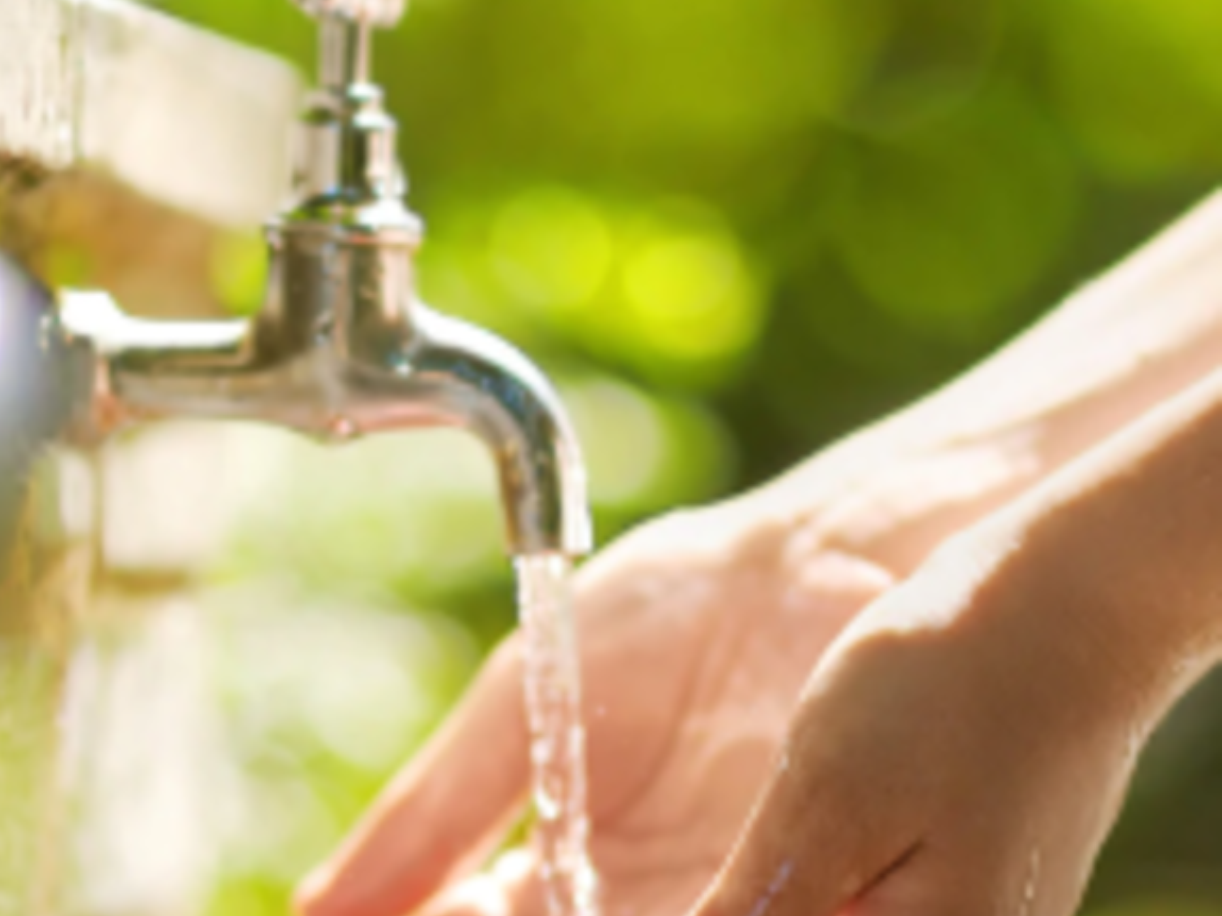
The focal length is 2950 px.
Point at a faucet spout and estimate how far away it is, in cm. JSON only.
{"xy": [345, 377], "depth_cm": 56.3}
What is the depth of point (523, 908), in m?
0.653
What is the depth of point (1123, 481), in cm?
52.8
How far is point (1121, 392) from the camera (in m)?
0.670
